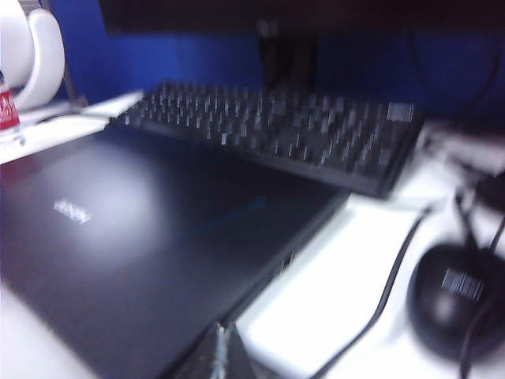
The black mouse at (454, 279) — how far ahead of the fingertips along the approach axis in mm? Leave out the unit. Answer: 91
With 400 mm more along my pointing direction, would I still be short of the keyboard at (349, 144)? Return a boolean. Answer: False
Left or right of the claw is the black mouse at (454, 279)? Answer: right
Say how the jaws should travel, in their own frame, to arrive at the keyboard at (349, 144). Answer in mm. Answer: right by 107, then down by 87, then forward by 310
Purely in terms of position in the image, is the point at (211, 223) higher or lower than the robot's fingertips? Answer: Higher
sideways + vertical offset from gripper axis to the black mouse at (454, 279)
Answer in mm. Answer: right by 122, then down by 73
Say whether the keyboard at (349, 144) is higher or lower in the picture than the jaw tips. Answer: Higher
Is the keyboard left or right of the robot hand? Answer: right
